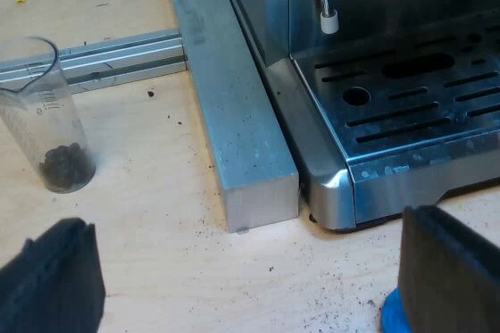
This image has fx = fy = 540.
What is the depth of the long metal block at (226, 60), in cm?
43.0
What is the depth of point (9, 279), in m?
0.088
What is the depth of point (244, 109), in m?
0.391
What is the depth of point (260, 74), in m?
0.427
